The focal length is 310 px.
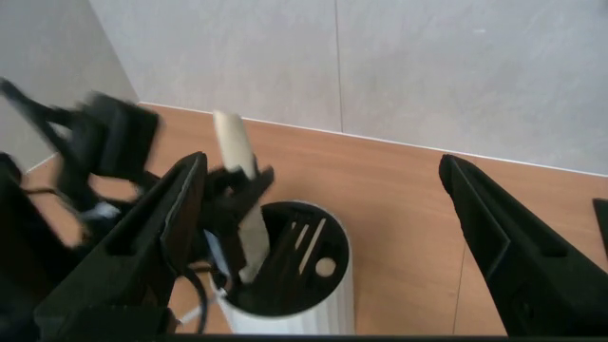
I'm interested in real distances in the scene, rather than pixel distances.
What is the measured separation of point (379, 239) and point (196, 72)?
2.309ft

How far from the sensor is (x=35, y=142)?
34.05 inches

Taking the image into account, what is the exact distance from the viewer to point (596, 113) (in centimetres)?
53.5

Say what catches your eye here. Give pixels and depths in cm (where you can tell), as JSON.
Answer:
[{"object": "holder", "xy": [323, 317], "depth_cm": 28.3}, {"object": "cream handle", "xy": [233, 142]}]

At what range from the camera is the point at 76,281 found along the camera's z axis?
0.07m

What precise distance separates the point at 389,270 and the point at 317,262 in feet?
0.87

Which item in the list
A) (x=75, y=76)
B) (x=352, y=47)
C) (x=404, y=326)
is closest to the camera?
(x=404, y=326)

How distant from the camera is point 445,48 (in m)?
0.57

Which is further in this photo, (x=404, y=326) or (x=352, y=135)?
(x=352, y=135)

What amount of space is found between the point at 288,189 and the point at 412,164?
29.1cm

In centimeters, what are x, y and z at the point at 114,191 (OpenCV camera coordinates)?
(-45.7, 4.9, 74.2)

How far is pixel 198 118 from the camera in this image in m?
1.00

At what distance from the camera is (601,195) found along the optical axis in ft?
1.92

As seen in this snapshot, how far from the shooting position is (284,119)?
870 millimetres

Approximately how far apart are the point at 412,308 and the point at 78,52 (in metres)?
1.11

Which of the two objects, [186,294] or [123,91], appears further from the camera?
[123,91]

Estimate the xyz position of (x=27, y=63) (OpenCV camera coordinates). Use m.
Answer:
(-0.743, -0.292, 0.821)

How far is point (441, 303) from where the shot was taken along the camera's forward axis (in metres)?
0.47
